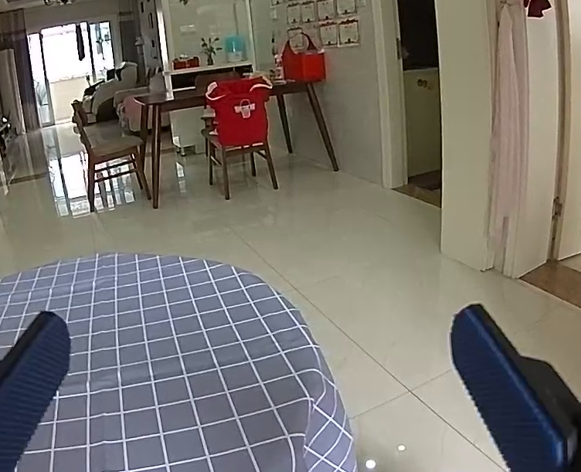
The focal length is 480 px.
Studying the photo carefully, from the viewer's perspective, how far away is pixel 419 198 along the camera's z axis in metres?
2.87

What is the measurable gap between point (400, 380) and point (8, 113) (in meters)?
4.85

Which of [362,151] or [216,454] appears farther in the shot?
[362,151]

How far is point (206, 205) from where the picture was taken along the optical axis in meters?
3.06

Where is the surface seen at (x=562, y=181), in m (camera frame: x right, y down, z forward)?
(1.170, -0.201, 1.792)

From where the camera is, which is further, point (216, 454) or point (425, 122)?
point (425, 122)

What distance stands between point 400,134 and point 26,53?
4.03 metres

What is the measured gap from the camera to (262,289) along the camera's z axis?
59.2cm

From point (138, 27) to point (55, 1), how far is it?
101.3 centimetres

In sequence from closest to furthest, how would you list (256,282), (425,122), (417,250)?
(256,282)
(417,250)
(425,122)

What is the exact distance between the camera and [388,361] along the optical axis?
1.48m

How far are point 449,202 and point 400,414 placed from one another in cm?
109.8

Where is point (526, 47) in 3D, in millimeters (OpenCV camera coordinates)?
(876, -657, 1485)

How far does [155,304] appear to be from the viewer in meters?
0.57

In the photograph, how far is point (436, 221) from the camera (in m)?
2.52

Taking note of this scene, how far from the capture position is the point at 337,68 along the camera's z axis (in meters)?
3.24

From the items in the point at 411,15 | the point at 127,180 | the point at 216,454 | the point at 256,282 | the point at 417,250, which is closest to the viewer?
the point at 216,454

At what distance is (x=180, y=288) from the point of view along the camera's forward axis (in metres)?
0.60

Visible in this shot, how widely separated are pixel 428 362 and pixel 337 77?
2.38m

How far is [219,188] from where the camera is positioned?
3.37 meters

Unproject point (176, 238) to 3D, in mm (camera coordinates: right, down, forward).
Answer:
(-625, 18, 2575)

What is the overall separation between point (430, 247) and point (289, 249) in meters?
0.69

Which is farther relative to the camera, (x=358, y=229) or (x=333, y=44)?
(x=333, y=44)
